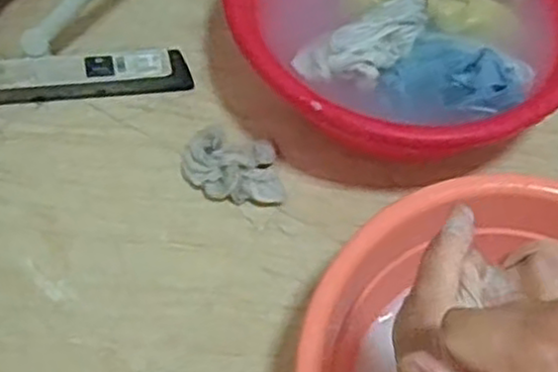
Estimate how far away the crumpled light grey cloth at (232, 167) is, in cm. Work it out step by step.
Edge pixels: (180, 167), (282, 182)
Physical size ≈ 10.5 cm
Apparent size = √((282 - 180)² + (182 - 167)²) = 103 px
Focal length ≈ 720 px
Depth = focal length × physical size / apparent size = 720 × 10.5 / 103 = 73.4 cm
